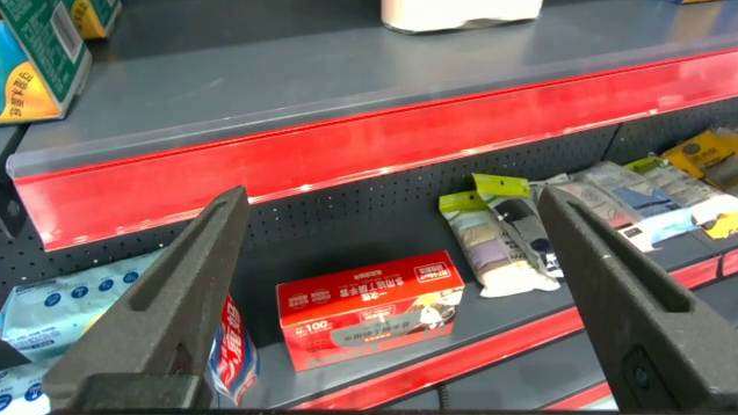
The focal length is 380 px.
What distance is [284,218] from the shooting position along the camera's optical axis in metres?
0.695

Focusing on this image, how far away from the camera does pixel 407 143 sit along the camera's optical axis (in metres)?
0.247

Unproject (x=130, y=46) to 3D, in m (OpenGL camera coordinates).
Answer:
(-0.204, 0.137, -0.322)

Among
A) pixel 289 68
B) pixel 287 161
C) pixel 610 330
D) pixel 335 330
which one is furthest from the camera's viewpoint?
pixel 335 330

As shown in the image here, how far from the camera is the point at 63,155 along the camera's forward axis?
193 mm

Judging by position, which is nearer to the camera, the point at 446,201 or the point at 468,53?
the point at 468,53

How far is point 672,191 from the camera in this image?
752 mm

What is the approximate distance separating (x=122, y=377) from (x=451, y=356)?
1.849 feet

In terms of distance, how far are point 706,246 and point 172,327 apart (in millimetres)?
912

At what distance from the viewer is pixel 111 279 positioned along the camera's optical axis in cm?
53.1

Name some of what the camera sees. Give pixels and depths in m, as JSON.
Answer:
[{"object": "grey shelf", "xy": [344, 126], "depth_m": 0.229}, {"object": "red box", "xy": [368, 306], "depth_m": 0.472}]

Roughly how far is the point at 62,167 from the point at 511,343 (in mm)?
611

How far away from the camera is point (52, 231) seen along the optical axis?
0.651ft

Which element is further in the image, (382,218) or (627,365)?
(382,218)

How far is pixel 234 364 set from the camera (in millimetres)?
449

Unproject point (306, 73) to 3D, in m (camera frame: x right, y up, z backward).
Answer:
(-0.045, 0.095, -0.272)

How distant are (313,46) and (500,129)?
6.54 inches

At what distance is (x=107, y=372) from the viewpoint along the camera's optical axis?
6.5 cm
